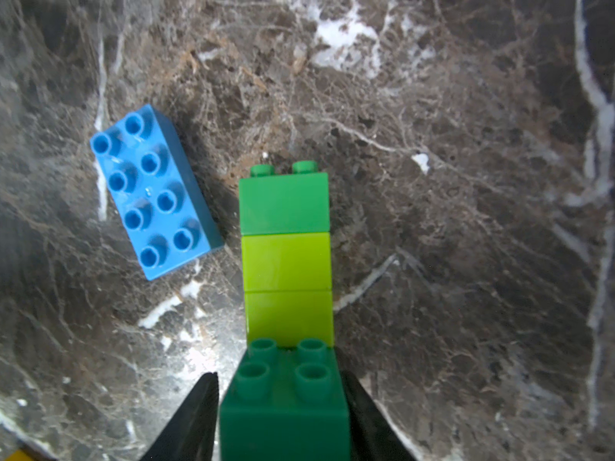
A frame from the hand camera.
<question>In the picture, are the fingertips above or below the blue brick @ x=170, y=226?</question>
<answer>below</answer>
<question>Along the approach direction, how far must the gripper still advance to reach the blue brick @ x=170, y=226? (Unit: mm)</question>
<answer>roughly 37 mm</answer>
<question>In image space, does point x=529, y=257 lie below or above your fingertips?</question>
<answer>above</answer>
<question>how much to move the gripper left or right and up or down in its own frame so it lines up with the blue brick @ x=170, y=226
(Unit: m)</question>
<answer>left: 0.04 m, up: 0.04 m</answer>
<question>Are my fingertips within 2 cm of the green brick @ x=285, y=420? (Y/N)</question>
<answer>N</answer>
